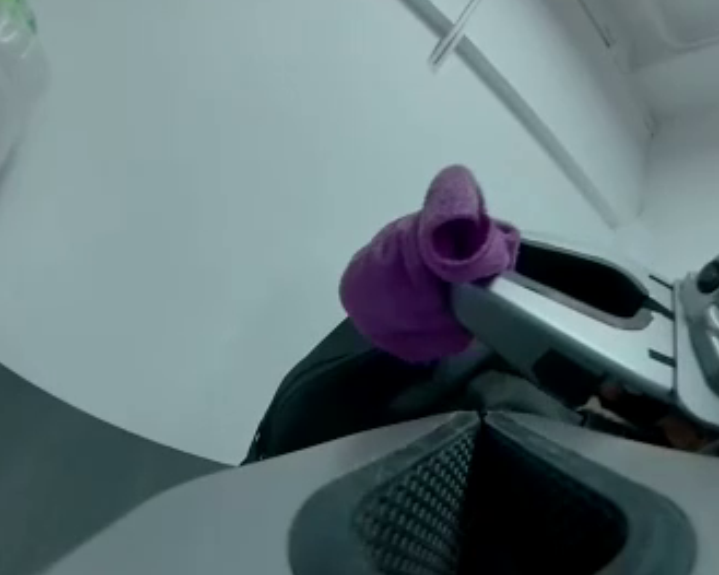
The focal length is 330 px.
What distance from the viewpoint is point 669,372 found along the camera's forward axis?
84 millimetres

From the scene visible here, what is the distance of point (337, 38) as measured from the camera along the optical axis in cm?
78.8

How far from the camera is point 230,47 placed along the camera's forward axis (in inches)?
27.39

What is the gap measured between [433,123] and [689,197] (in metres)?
1.50

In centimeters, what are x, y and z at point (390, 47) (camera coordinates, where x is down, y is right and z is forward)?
(-70.4, 4.7, 84.5)

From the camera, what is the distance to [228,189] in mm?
731

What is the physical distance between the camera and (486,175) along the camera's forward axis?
1.00m

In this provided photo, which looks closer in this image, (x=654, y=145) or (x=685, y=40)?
(x=685, y=40)

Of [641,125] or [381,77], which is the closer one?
[381,77]

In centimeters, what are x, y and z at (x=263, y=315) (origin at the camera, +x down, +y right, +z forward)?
(6.4, -21.7, 78.0)

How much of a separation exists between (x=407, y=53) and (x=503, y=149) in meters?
0.47

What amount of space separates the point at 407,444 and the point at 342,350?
6.61 inches

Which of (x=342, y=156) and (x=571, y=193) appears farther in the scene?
(x=571, y=193)

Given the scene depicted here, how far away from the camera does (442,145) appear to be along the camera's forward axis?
3.062 ft

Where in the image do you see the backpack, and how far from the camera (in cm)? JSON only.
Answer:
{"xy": [311, 392], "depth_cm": 24.4}

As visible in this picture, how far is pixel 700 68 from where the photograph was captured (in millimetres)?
947

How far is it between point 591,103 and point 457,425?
5.766ft

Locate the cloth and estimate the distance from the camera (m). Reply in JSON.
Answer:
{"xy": [418, 280], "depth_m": 0.143}

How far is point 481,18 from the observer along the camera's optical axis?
36.05 inches
